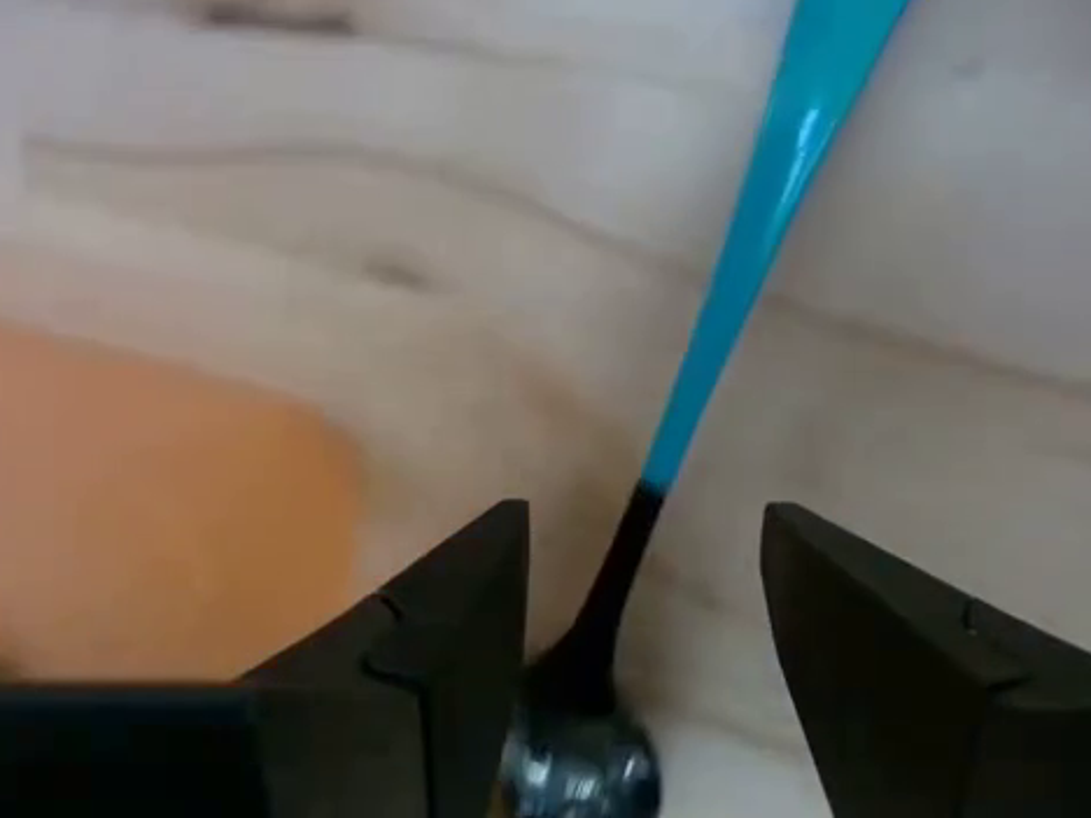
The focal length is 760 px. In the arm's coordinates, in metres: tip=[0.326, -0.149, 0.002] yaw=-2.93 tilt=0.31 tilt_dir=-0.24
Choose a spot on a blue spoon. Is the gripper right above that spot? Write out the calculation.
Blue spoon: pixel (579, 756)
Going straight down, the gripper lands at: (664, 497)
Gap right in the image ~ -0.011 m
Gap up in the image ~ -0.043 m
Image right, in the arm's axes = (cos(yaw), sin(yaw)) = (cos(-2.93), sin(-2.93)) = (-0.978, -0.210)
Image up, in the arm's axes = (-sin(yaw), cos(yaw)) = (0.210, -0.978)
Move = gap right * image right + gap up * image up = -0.011 * (-0.978, -0.210) + (-0.043) * (0.210, -0.978) = (0.002, 0.044) m
New position = tip + move = (0.326, -0.149) + (0.002, 0.044) = (0.328, -0.105) m
Distance to move = sqrt(0.002**2 + 0.044**2) = 0.044 m
Lined up (within 0.02 m)? 0.044 >= 0.02, so no
